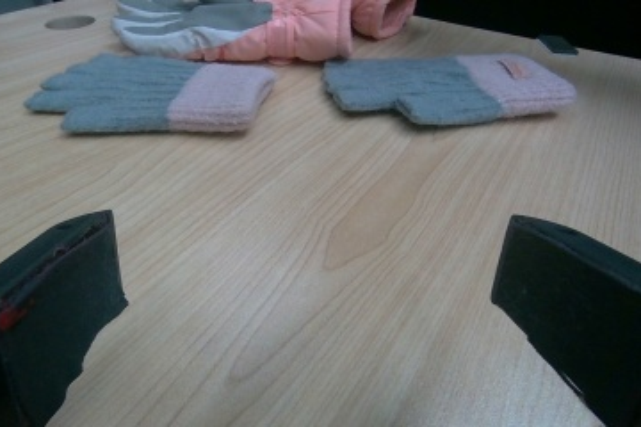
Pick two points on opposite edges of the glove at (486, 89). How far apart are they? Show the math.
Real span ~ 16.2 cm
Edges: (328, 89), (574, 89)
Apparent span = 574 - 328 = 246 px
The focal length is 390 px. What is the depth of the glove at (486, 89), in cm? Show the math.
Distance = focal length * real span / apparent span = 390 * 16.2 / 246 = 25.7 cm
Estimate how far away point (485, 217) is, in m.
0.185
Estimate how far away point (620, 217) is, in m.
0.185
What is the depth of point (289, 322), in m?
0.141
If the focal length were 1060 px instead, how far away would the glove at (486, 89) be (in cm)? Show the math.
Distance = focal length * real span / apparent span = 1060 * 16.2 / 246 = 69.8 cm
